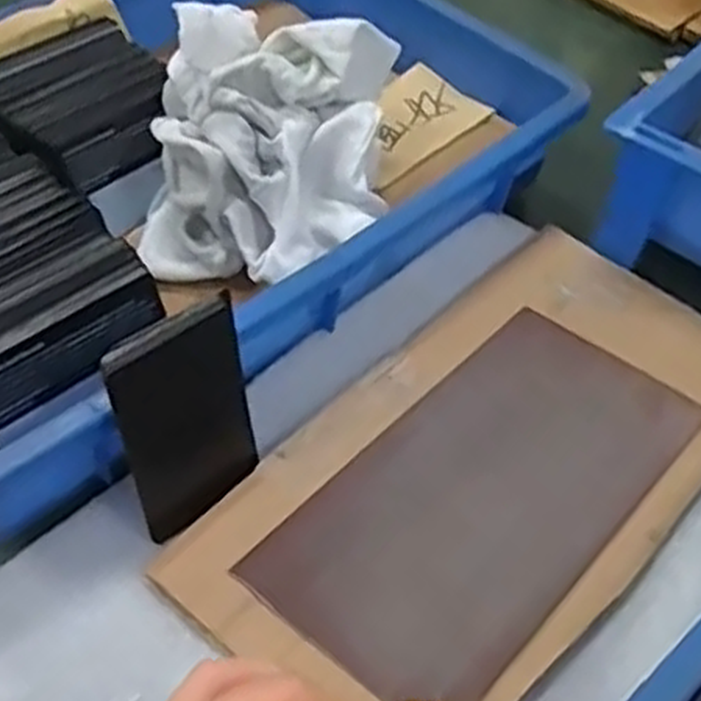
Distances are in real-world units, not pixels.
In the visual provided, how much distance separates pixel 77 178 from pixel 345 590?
0.228 m

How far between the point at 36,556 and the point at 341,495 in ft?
0.391

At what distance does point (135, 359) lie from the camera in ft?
1.058

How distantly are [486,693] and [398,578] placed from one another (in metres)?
0.051

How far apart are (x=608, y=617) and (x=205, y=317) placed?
191 millimetres

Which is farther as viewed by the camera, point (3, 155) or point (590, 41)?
point (590, 41)

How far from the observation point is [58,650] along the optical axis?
0.336 m

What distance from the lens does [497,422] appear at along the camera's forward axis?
40.4 cm

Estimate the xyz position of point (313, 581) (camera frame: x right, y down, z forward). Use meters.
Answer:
(-0.014, 0.086, 0.352)

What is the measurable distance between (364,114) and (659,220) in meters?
0.154

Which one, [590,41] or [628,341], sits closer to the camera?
[628,341]

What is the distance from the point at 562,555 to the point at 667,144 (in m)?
0.193

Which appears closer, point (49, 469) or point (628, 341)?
point (49, 469)

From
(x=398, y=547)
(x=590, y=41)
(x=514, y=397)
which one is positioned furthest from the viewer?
(x=590, y=41)

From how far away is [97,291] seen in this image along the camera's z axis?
373 mm

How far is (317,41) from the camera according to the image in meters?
0.424

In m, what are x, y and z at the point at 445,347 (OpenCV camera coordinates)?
(0.043, -0.001, 0.430)

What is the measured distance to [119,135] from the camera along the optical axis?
0.447m

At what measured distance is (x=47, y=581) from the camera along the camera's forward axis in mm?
350

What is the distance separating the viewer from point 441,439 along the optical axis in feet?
1.299

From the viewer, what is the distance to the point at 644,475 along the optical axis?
15.78 inches

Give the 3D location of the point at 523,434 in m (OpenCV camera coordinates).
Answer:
(0.074, 0.036, 0.403)

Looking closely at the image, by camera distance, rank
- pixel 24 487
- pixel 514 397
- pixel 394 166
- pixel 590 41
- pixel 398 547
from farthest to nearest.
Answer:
pixel 590 41 > pixel 394 166 > pixel 514 397 > pixel 398 547 > pixel 24 487
